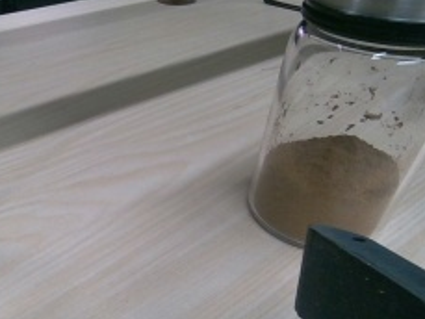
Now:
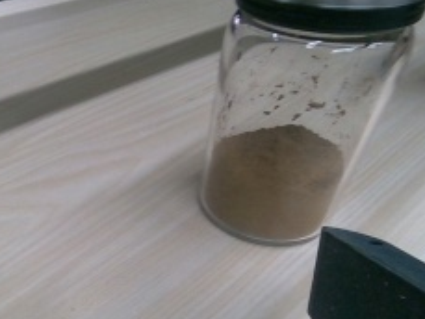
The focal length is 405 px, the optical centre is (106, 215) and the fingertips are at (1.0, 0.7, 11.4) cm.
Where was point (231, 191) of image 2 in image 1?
[282, 197]
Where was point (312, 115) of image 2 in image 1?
[367, 126]
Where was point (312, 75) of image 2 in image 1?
[370, 86]
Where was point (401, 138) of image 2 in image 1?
out of view
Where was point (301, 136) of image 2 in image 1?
[354, 146]
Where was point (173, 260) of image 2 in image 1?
[222, 260]
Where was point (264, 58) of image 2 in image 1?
[322, 68]
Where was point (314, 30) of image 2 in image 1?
[381, 42]
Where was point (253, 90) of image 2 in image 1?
[308, 99]
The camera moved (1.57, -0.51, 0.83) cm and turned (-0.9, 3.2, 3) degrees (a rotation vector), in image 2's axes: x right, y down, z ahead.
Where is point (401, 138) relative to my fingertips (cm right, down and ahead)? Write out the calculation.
Same point in image 1: out of view, so can't triangulate
Estimated depth ≈ 27.7 cm
Right of the camera ≈ 20.5 cm
Down from the camera ≈ -5.4 cm
From the fingertips = (right, down, depth) - fingertips = (20.5, -5.4, 27.7) - (1.0, 0.7, 11.4) = (19.5, -6.1, 16.3) cm
Between the fingers? no
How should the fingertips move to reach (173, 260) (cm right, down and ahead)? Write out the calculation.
Same point in image 1: (222, 260)
Lens distortion: small
With the camera's turn undone = (222, 260) rotated by (0.9, -3.2, -3) degrees = (200, 248)
Parallax in x = 200 - 173 = 27 px
Pixels from centre = 200 - 106 = 94 px
Depth = (focal length * move right - pixels from centre * move ahead) / parallax = (405 * 1.57 - 94 * 0.83) / 27 = (635.85 - 78.02) / 27 = 557.83 / 27 = 20.7 cm
Right of the camera = (x - centre x) * depth / focal length = (173 - 106) * 20.7 / 405 = 3.4 cm
Down from the camera = (y - centre y) * depth / focal length = (260 - 215) * 20.7 / 405 = 2.3 cm
From the fingertips = (right, down, depth) - fingertips = (3.4, 2.3, 20.7) - (1.0, 0.7, 11.4) = (2.4, 1.6, 9.3) cm
Between the fingers? no
